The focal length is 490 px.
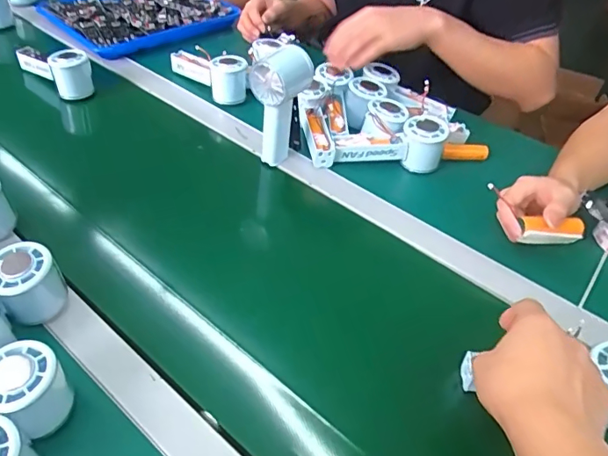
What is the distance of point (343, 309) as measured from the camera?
919 millimetres

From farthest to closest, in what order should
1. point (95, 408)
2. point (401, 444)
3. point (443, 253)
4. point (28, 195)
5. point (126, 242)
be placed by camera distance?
1. point (126, 242)
2. point (28, 195)
3. point (401, 444)
4. point (443, 253)
5. point (95, 408)

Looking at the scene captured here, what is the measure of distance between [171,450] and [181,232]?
1.13 m

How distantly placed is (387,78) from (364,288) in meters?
0.36

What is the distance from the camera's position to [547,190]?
0.57 metres

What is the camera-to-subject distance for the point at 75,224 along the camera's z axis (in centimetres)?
149.8

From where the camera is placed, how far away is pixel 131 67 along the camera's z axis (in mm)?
813

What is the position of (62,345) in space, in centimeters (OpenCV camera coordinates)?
(-21.9, 10.7, 42.8)

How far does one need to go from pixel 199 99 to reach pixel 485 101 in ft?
1.92

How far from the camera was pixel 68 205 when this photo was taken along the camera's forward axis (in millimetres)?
1460

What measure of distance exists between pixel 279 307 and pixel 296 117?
0.65m

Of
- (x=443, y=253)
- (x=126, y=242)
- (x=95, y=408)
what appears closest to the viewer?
(x=95, y=408)

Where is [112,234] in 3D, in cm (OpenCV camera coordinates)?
(-63.6, 2.0, 156.4)

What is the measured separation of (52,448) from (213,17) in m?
0.83

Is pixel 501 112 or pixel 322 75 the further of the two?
pixel 501 112

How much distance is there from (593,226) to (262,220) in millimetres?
422

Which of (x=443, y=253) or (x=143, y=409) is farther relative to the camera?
(x=443, y=253)

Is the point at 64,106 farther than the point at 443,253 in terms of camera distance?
Yes

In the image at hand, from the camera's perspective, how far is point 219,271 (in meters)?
1.45

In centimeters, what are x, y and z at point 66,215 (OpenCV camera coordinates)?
(-75.8, -3.9, 149.2)

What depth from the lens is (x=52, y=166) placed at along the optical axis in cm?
140.5

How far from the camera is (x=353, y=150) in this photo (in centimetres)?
66.8

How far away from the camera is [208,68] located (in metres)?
0.76
